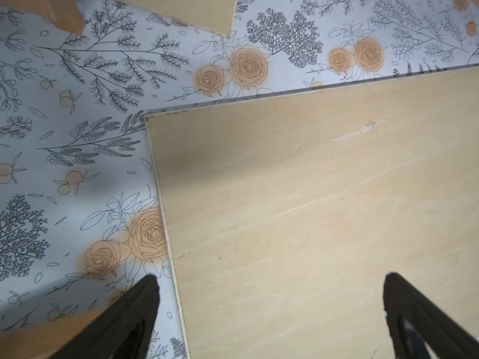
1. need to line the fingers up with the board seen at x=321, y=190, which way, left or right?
Right.
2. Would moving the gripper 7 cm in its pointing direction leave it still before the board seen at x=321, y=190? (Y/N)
Y.
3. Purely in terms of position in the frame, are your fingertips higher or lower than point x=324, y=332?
Higher.
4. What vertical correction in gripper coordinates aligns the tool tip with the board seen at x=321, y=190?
Down 5.3 cm.
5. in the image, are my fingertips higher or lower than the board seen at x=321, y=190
Lower.
